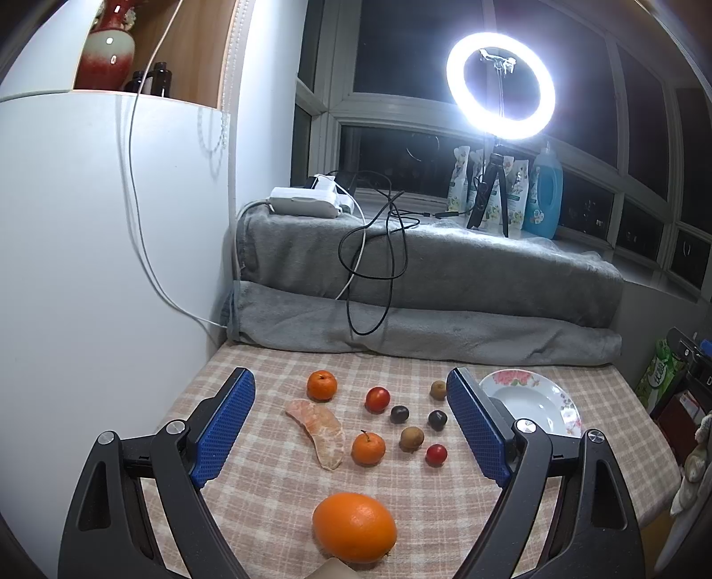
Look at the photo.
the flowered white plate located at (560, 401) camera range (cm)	30.3
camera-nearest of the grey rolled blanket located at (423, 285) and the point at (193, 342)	point at (193, 342)
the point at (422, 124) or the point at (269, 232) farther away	point at (422, 124)
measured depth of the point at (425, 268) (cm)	43.8
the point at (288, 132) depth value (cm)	61.4
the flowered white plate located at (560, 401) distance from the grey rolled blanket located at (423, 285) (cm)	30.4
